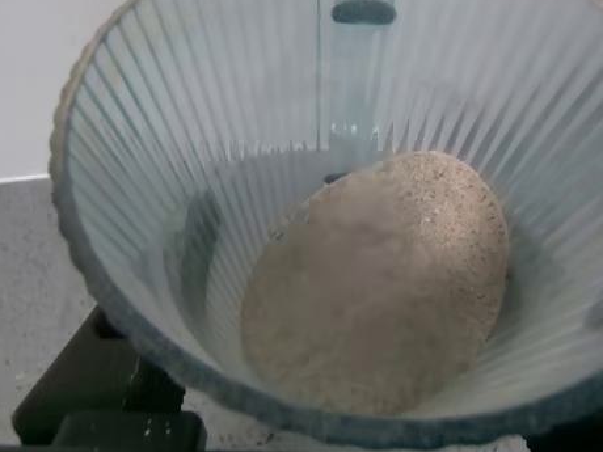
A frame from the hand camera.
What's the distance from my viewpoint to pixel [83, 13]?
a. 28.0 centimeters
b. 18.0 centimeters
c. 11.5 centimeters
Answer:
a.
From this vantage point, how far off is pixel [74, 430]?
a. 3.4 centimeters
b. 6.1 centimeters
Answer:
b.
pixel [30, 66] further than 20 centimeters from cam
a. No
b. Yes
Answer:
b.
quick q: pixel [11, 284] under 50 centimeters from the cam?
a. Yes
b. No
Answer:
a.
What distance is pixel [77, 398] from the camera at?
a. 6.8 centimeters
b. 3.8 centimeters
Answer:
a.
